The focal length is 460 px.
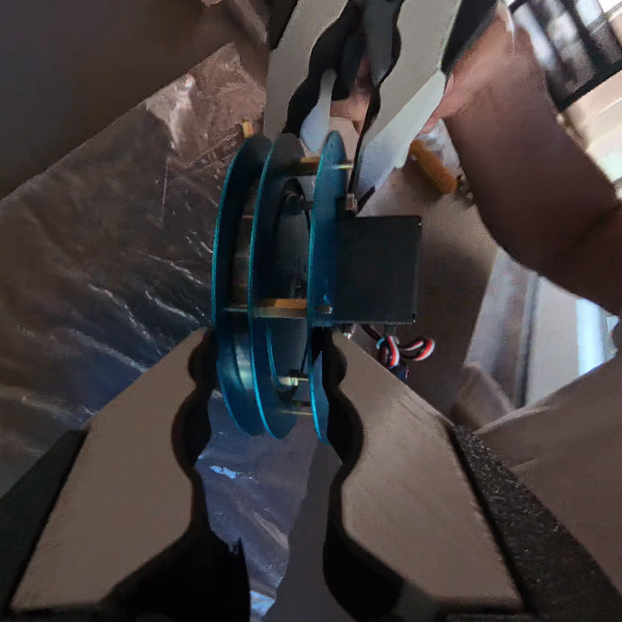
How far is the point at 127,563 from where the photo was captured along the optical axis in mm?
60

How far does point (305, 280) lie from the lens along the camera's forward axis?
16.6 centimetres

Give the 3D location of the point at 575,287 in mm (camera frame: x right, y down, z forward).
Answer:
(237, -16, 447)

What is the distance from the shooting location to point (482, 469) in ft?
0.273

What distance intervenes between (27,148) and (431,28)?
175 millimetres

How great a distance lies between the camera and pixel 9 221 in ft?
0.560

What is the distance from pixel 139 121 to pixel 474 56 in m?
0.189

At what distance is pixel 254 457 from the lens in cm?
20.2

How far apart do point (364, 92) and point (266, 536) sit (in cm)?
23.8

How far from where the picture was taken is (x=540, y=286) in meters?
3.665

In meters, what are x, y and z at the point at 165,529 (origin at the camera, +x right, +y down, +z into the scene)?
(-0.023, 0.035, 0.066)

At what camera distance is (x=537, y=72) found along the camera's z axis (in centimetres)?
37.4

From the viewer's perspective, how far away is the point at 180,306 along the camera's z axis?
211mm

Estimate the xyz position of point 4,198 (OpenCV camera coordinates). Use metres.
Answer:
(-0.119, -0.042, 0.174)

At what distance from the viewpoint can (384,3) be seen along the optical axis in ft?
0.803
